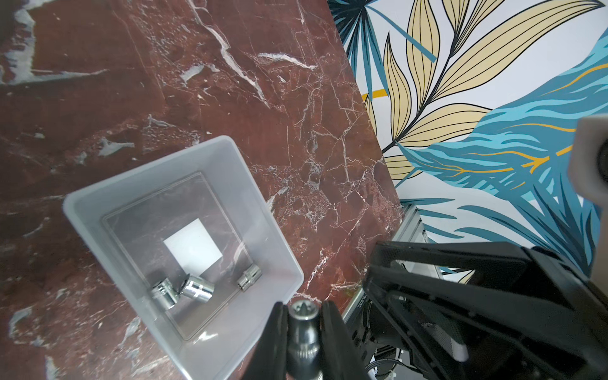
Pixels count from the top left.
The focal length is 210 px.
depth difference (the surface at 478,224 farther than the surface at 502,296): 399 millimetres
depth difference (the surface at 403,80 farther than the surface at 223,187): 258 millimetres
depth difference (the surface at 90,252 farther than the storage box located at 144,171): 25 millimetres
